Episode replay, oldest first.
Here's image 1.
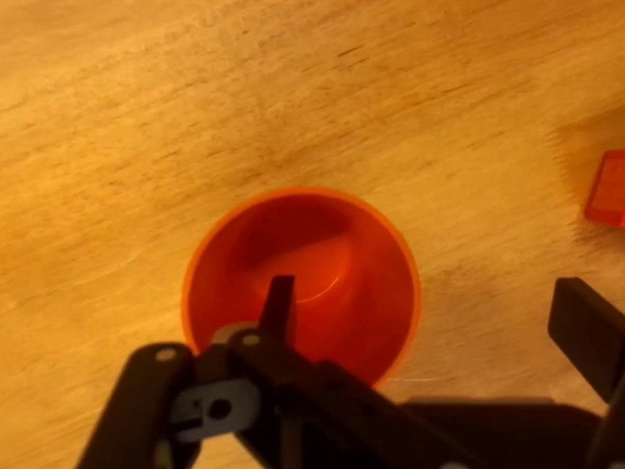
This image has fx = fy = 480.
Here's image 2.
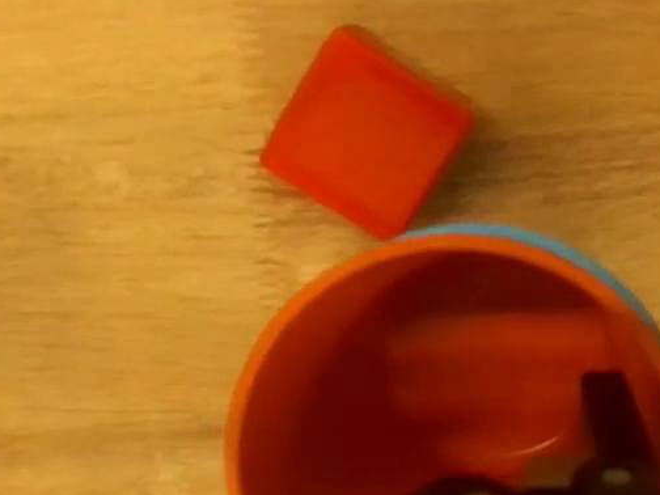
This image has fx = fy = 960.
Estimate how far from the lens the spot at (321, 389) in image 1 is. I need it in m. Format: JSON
{"value_m": 0.090}
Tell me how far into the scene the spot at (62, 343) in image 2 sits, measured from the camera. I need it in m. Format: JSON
{"value_m": 0.276}
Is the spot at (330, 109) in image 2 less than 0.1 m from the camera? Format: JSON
{"value": false}
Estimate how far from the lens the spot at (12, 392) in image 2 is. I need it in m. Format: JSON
{"value_m": 0.281}
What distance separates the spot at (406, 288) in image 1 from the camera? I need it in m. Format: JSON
{"value_m": 0.159}
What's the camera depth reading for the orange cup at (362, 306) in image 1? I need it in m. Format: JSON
{"value_m": 0.210}
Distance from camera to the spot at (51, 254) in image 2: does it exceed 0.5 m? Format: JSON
{"value": false}
